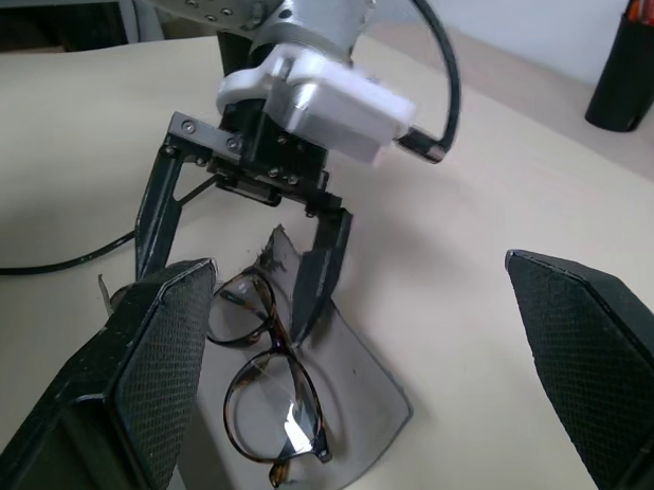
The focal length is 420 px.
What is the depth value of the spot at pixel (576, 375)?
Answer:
~2.9 in
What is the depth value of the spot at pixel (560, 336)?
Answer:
~3.1 in
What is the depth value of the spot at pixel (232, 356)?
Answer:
~9.6 in
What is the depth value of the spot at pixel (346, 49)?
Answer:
~8.0 in
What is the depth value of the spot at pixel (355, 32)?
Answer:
~8.3 in
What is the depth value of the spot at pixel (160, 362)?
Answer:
~2.7 in
